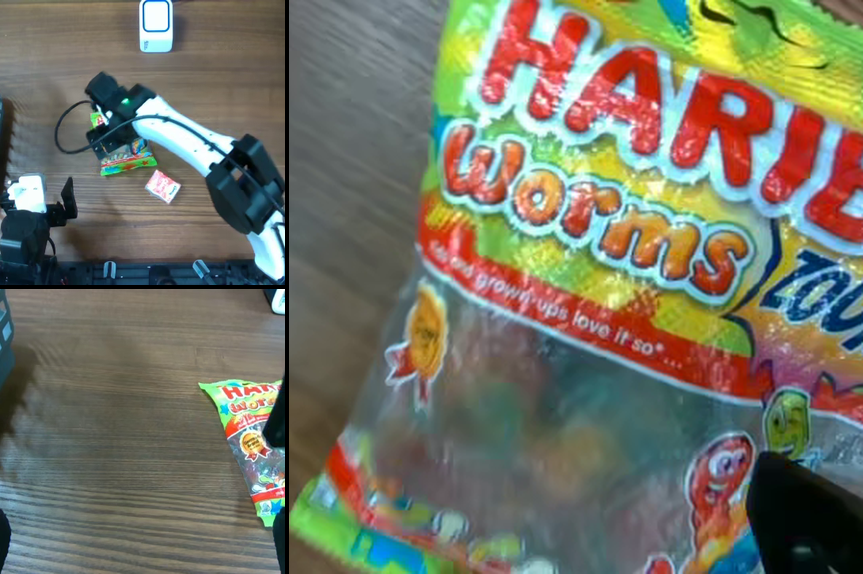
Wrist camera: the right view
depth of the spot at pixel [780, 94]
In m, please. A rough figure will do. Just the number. 0.11
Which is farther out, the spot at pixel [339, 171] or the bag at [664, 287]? spot at pixel [339, 171]
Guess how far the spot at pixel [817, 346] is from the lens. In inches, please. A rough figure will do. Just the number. 4
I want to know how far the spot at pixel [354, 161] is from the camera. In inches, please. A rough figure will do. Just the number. 5
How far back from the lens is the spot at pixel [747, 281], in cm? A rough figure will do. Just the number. 11
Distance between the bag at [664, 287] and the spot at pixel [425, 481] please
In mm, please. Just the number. 74
